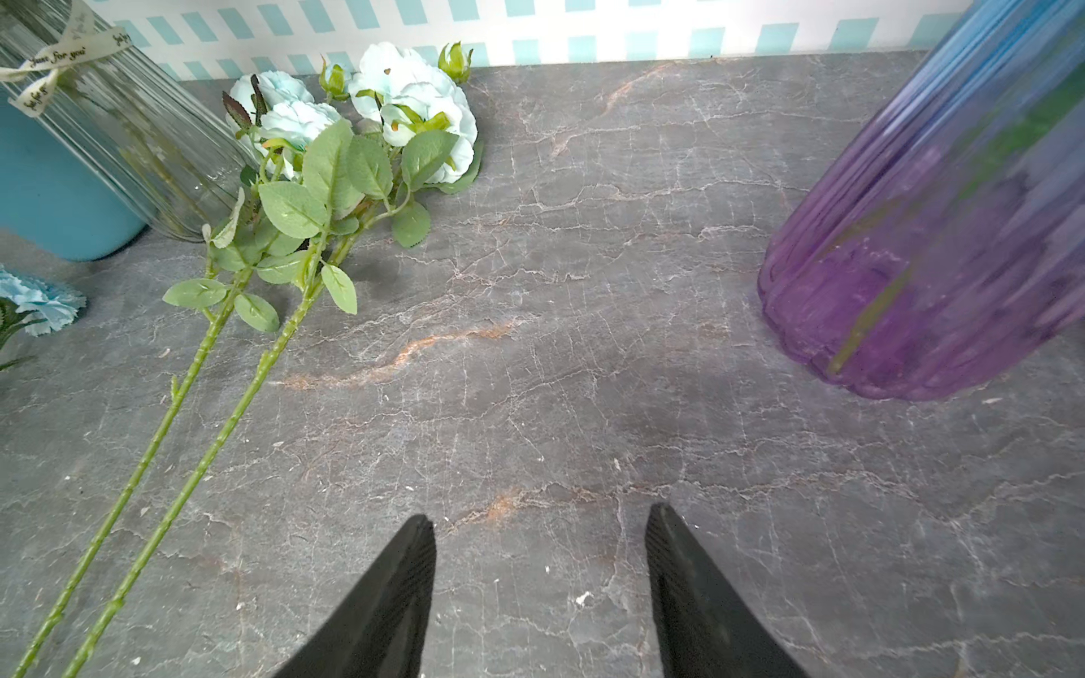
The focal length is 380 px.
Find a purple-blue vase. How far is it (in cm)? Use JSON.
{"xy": [921, 276], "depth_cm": 15.1}
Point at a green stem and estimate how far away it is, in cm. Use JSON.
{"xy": [178, 391], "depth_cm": 26.7}
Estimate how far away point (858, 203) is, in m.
0.150
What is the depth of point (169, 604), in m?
0.212
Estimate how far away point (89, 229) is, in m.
0.339
